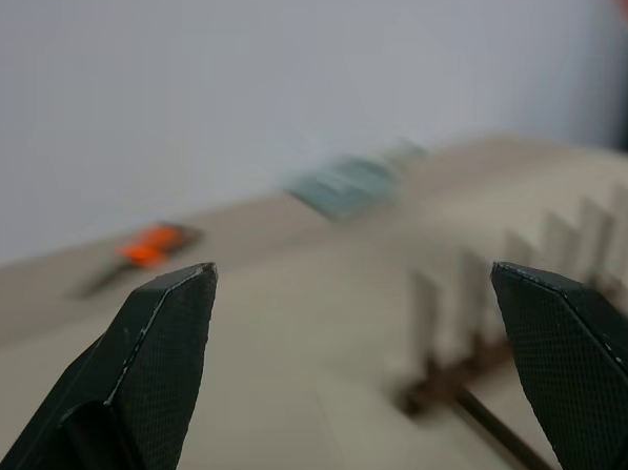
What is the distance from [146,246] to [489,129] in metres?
0.660

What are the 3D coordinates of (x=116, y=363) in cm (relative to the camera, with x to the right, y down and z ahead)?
(-2.9, 1.9, 6.1)

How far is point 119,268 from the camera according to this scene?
44.7 cm

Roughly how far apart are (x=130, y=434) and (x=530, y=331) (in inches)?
2.98

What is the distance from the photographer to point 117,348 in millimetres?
64

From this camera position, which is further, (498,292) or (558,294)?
(498,292)

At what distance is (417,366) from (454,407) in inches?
1.48

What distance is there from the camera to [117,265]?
0.452 metres

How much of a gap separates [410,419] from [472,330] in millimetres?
91

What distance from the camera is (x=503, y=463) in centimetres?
21.4

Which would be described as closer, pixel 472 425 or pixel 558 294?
pixel 558 294

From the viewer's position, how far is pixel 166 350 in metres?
0.072

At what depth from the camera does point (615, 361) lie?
0.199 ft

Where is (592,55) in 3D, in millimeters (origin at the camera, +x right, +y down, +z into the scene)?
(580, -375, 857)

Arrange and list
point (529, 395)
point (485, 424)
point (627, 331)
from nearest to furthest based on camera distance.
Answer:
point (627, 331) < point (529, 395) < point (485, 424)

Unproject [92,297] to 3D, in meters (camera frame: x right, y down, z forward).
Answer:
(-0.215, 0.060, 0.401)

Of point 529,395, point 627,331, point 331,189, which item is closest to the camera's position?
point 627,331

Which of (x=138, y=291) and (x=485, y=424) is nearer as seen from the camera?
(x=138, y=291)

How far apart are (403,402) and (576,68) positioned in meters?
0.889

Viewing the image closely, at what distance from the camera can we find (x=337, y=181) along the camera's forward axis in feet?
1.907

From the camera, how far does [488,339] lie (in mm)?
275

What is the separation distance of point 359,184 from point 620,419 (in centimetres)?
51.3

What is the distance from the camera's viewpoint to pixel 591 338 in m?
0.065
